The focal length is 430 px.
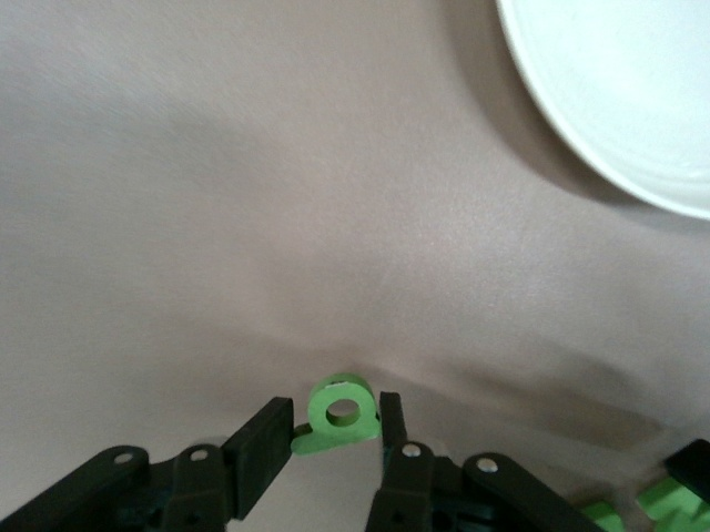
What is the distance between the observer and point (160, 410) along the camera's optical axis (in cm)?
17.1

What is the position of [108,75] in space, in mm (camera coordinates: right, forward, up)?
(-87, 148, 68)

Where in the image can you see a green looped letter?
(338, 413)

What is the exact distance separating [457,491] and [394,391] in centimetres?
7.3

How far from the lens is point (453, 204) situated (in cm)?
16.8

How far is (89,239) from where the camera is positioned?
157mm

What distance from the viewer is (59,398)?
166mm

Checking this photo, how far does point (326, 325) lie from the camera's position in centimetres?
17.2

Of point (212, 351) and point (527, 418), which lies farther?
point (527, 418)

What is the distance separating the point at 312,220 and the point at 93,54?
0.093 m

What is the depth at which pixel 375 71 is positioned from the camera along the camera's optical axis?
156mm

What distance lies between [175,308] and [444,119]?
125 mm

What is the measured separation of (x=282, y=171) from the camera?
6.27 inches

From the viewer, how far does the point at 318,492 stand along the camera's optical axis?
0.608 feet

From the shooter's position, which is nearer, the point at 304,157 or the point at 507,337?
the point at 304,157

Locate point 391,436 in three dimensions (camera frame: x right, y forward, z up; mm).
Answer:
(10, 129, -50)

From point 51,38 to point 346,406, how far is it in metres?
0.169

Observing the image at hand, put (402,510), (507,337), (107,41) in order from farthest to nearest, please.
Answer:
(507,337)
(107,41)
(402,510)
